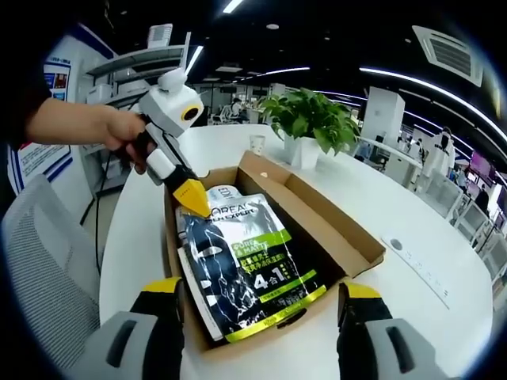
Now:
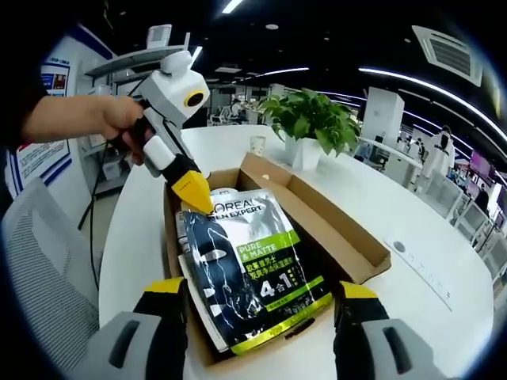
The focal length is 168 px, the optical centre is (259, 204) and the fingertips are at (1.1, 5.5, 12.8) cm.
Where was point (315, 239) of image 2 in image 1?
[312, 236]
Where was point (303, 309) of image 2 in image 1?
[297, 302]
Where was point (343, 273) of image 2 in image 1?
[338, 268]
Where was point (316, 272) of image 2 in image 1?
[309, 267]
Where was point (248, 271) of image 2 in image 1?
[242, 265]
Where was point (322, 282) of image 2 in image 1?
[314, 275]
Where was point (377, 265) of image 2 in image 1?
[372, 261]
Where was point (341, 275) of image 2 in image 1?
[336, 270]
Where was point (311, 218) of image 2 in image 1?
[308, 215]
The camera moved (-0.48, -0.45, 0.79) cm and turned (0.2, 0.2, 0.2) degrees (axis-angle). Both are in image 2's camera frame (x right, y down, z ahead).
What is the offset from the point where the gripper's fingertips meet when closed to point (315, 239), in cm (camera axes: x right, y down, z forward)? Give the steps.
In image 1: (312, 236)
Lens distortion: small
Without the rotation = (312, 236) rotated by (-0.2, -0.2, -0.2) degrees = (312, 236)
Disparity in x = 312 - 315 = -3 px, too small to triangulate
Depth by eye ≈ 18.3 cm
Right of the camera ≈ 6.4 cm
Down from the camera ≈ 4.1 cm
From the fingertips = (right, down, depth) - fingertips = (6.4, 4.1, 18.3) - (1.1, 5.5, 12.8) = (5.3, -1.4, 5.5) cm
Between the fingers? no
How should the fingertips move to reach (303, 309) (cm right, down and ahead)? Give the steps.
In image 1: (297, 302)
Lens distortion: too large to triangulate
Depth by eye ≈ 13.6 cm
Right of the camera ≈ 4.2 cm
Down from the camera ≈ 10.3 cm
From the fingertips = (right, down, depth) - fingertips = (4.2, 10.3, 13.6) - (1.1, 5.5, 12.8) = (3.1, 4.8, 0.8) cm
Between the fingers? no
